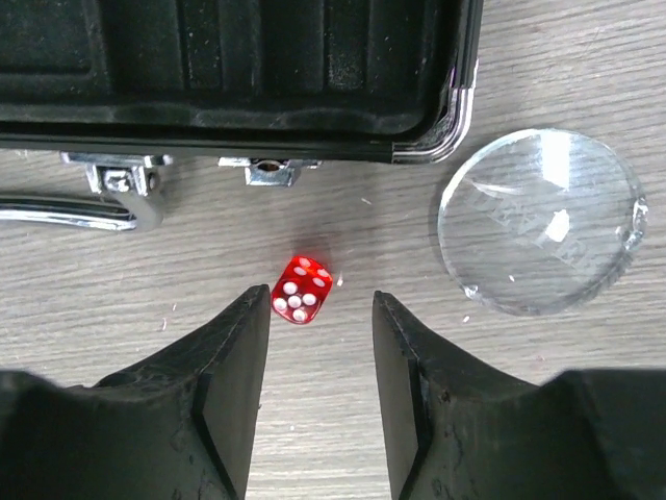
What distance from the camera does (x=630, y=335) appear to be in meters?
0.165

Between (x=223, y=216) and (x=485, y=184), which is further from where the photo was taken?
(x=223, y=216)

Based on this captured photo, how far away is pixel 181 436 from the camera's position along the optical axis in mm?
61

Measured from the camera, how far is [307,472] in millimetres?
213

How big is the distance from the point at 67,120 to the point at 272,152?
0.053 metres

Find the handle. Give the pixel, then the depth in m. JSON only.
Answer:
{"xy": [7, 206], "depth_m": 0.166}

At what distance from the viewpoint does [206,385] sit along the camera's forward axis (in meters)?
0.073

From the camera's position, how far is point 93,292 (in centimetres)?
18.7

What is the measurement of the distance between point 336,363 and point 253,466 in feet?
0.251

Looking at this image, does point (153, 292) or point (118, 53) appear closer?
point (118, 53)

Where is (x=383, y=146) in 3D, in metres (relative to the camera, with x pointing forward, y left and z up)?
(0.114, -0.013, 0.026)

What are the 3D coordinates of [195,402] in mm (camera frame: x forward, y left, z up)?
(67, 21, -23)

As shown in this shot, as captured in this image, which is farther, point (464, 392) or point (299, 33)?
point (299, 33)

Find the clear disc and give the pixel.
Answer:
(540, 219)

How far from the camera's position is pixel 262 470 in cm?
21.6

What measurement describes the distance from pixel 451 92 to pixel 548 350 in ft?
0.371

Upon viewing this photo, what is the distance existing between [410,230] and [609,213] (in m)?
0.063

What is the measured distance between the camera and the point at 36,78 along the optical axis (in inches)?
5.03

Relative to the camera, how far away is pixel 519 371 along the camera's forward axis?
177mm
